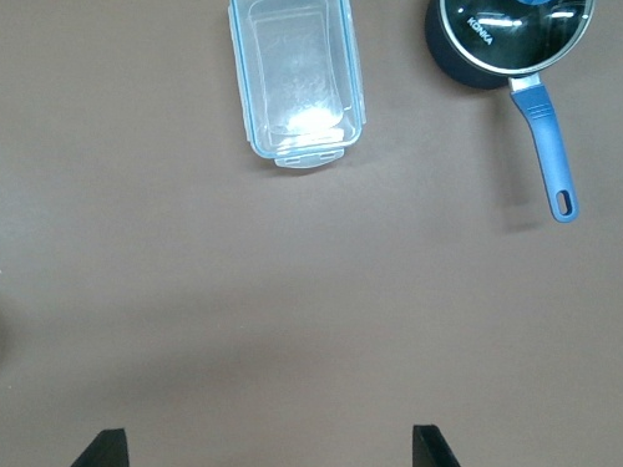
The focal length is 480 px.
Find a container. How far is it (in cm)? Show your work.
Position in the image: (293, 34)
Opposite edges: (239, 78), (358, 60)
Apparent span = √((358 - 239)² + (78 - 60)²) = 120 px
Real span ≈ 14.2 cm
Distance from the camera = focal length × real span / apparent span = 480 × 14.2 / 120 = 56.8 cm
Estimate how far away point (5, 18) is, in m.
0.610
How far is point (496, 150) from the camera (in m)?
0.622
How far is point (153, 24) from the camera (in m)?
0.610
